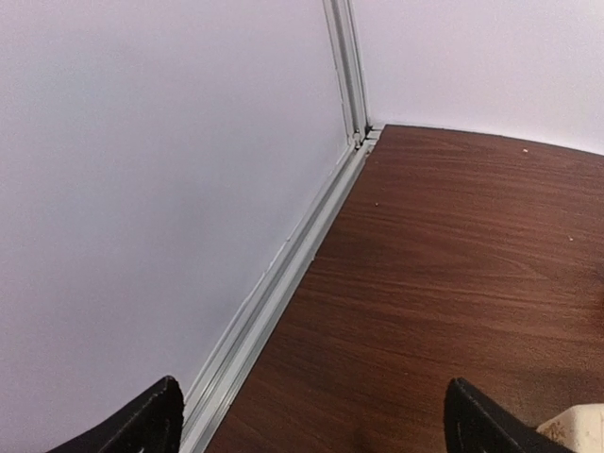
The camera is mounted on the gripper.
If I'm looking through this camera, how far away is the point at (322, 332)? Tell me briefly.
Depth: 0.228 metres.

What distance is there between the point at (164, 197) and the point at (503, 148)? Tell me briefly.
About 0.387 metres, straight-line.

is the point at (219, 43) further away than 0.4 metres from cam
no

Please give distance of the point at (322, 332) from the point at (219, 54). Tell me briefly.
It comes to 0.226 metres.

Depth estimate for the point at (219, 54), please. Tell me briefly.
About 0.211 metres from the camera.

